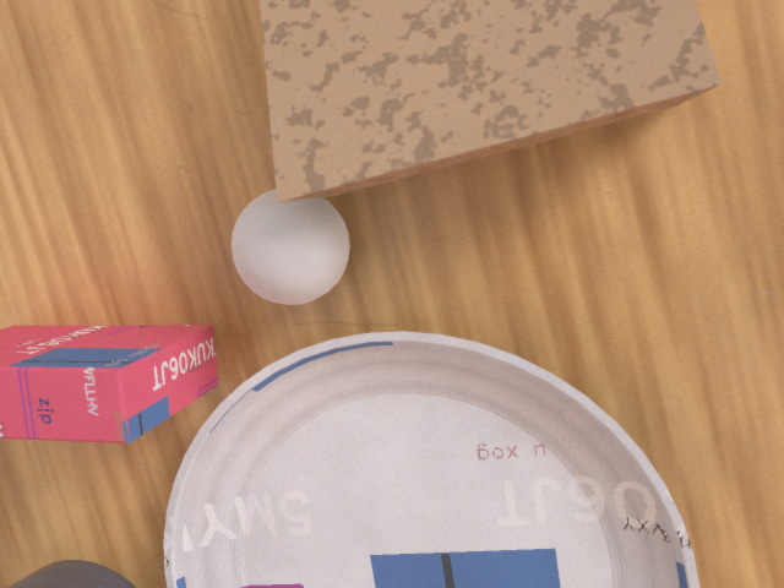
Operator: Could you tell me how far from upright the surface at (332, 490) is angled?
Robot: 90°
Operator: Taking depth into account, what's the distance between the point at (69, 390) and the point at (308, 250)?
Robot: 6.3 centimetres
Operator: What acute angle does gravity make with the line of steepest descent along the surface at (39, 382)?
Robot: 90°
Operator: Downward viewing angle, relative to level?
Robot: 74°
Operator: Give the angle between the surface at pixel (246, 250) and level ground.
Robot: 26°
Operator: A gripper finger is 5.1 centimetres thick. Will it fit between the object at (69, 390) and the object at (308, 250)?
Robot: No
